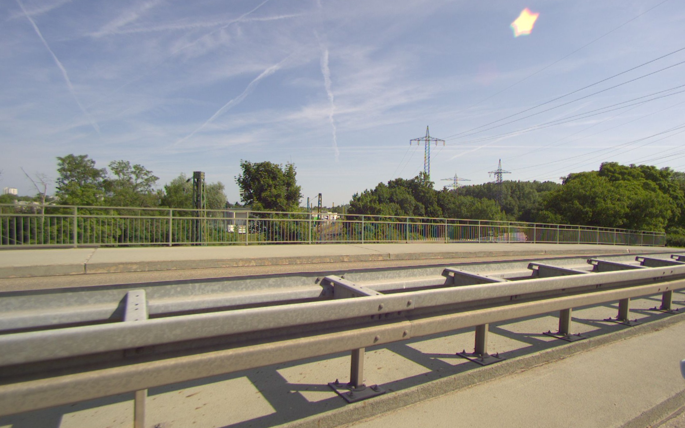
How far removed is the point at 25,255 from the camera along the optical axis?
851cm

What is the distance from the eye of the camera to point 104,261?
8471 millimetres

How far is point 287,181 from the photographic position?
65.7 ft

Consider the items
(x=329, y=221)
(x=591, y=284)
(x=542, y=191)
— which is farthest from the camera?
(x=542, y=191)

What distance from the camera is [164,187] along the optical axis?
55143 millimetres

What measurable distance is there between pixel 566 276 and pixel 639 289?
3.14 ft

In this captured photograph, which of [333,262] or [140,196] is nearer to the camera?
[333,262]

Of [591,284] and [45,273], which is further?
[45,273]

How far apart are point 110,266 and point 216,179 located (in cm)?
7061

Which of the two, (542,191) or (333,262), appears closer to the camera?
(333,262)

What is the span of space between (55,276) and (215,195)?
68.1 meters

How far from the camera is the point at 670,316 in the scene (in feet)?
16.3

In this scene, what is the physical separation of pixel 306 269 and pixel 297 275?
41.7 inches

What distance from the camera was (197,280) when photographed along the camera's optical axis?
7260 mm

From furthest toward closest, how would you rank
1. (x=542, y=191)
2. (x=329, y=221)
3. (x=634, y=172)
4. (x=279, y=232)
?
(x=634, y=172) → (x=542, y=191) → (x=279, y=232) → (x=329, y=221)

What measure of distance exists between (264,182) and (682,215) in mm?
52051

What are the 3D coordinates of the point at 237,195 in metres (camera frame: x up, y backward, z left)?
(0.88, -17.81, 5.15)

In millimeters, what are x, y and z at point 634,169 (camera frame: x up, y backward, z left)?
(4936, -41081, -33537)

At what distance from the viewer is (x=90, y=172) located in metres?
49.1

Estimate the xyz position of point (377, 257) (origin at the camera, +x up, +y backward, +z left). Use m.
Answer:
(-1.43, -12.33, -1.21)

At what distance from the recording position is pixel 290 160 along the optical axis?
65.0 feet

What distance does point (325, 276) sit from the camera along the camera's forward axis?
801cm

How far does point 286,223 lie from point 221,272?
8141 mm
